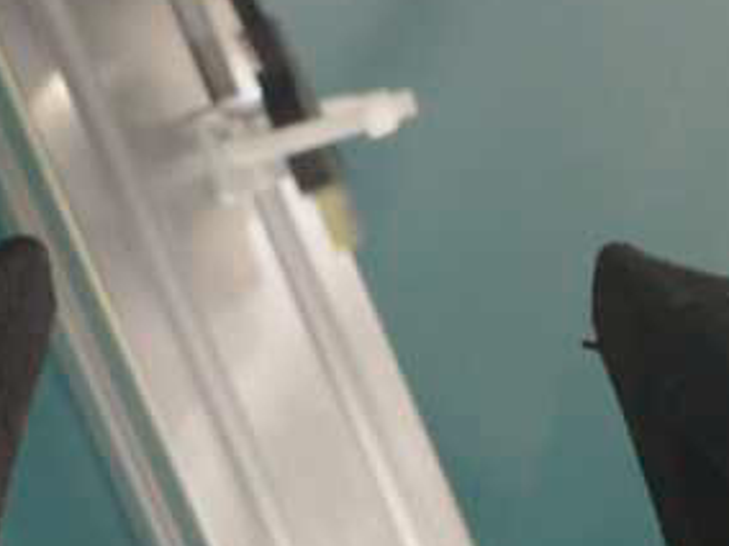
Between the point at (x=96, y=231) and the point at (x=632, y=57), the one lying at greater depth is the point at (x=632, y=57).
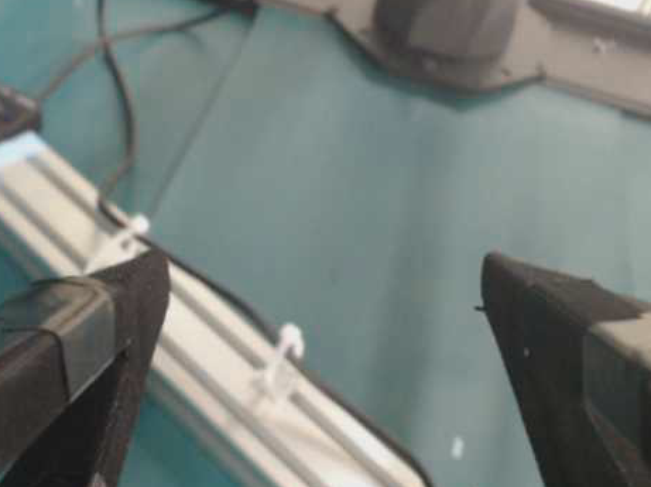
Between the point at (x=616, y=26) and the point at (x=126, y=370), the one lying at greater depth is the point at (x=616, y=26).
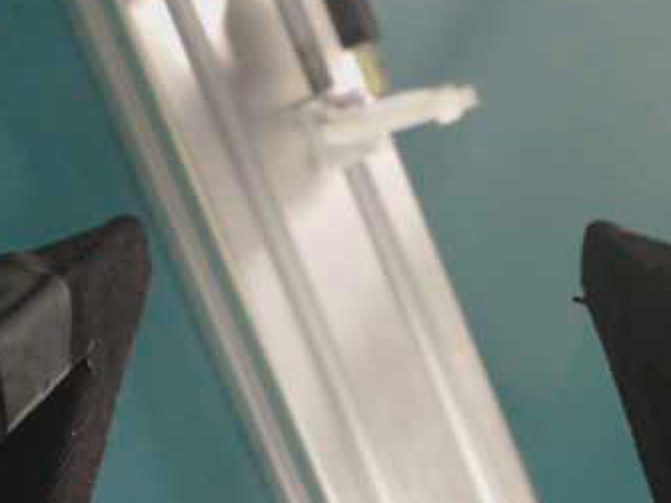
Between the point at (x=432, y=6) and the point at (x=332, y=360), the one lying at greater depth is the point at (x=432, y=6).
